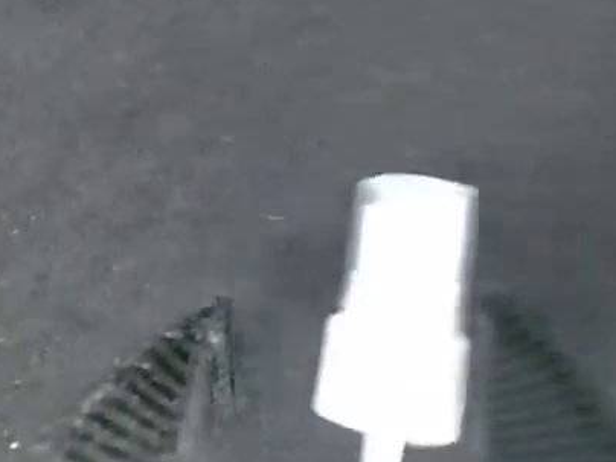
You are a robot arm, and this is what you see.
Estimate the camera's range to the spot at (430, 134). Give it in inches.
About 5.0 in.
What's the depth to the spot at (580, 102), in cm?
It's about 12.4 cm away.
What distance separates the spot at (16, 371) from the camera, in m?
Depth: 0.144 m.
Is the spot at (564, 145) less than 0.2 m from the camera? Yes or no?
Yes
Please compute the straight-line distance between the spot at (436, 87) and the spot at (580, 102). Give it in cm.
2.6 cm or so.
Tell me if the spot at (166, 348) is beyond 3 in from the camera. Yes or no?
Yes
